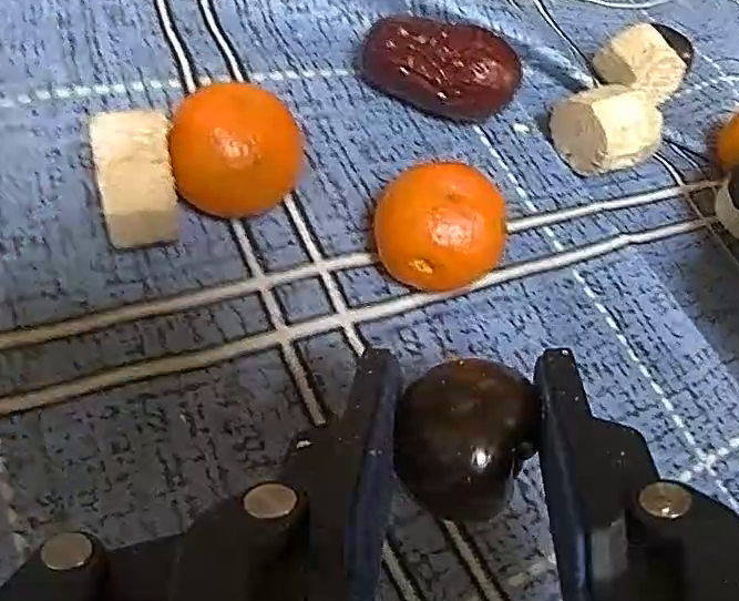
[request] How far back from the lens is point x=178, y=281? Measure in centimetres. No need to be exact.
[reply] 16 centimetres.
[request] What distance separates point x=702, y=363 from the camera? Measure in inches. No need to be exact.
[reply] 7 inches.
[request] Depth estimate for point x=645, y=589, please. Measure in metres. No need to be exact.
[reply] 0.07 metres.
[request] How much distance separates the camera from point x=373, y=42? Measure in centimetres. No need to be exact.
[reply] 20 centimetres.
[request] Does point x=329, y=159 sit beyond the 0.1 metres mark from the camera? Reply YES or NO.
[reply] YES.
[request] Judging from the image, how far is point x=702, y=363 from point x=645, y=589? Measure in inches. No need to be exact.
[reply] 5 inches.
